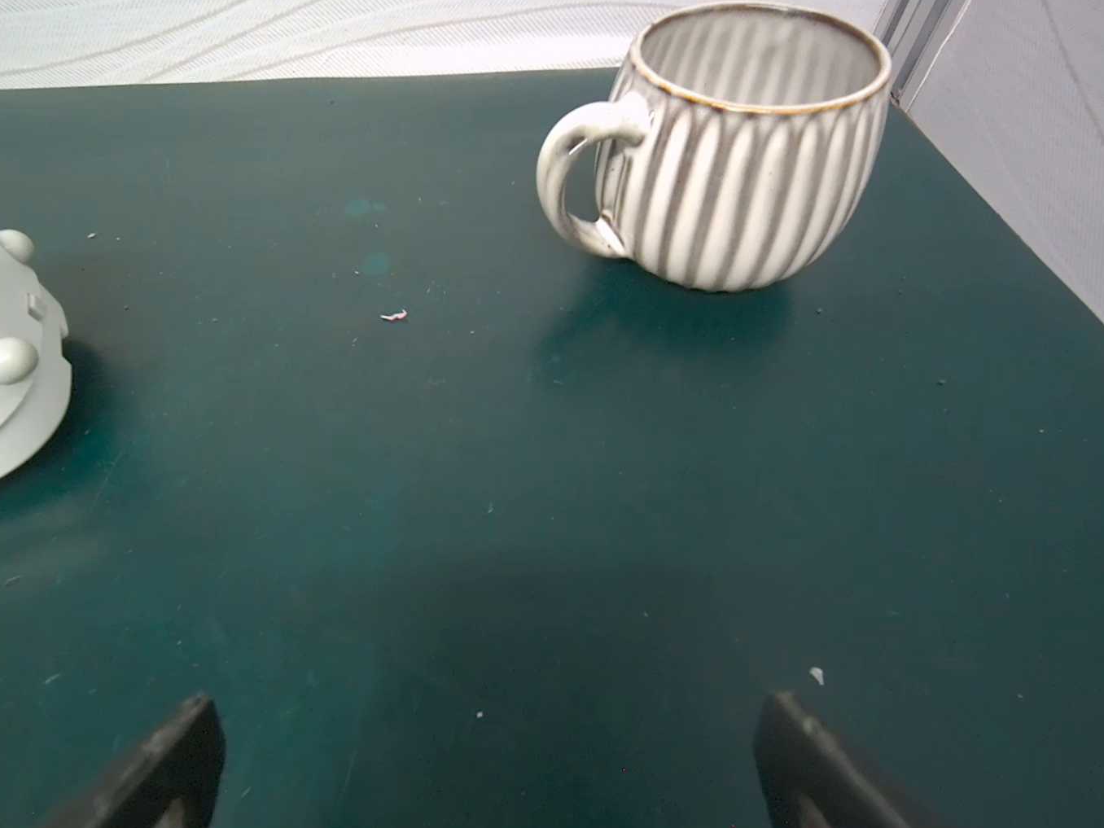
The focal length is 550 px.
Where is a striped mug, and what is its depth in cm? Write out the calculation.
Pixel: (736, 128)
Endpoints: (610, 98), (864, 188)
Size in pixels = sqrt((864 - 610)^2 + (188 - 98)^2) = 269 px
Physical size: about 9.9 cm
Depth = focal length * physical size / size in pixels = 550 * 9.9 / 269 = 20.2 cm
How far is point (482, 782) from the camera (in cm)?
14.4
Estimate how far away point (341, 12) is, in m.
0.37
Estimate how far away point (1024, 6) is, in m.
0.31
